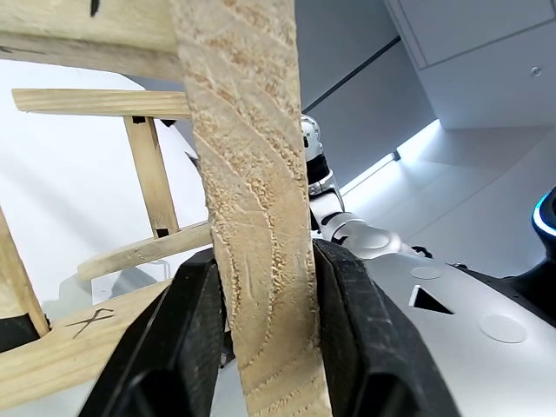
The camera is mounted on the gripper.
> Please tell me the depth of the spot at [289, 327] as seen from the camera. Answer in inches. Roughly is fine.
Around 3in.
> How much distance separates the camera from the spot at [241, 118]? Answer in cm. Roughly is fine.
About 7cm from the camera.
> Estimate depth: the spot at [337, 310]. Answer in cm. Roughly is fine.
The depth is 6cm.
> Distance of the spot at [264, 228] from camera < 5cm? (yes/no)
no
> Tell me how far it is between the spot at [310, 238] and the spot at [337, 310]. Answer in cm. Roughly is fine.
I'd say 2cm.
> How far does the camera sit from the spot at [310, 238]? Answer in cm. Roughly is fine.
Roughly 8cm.
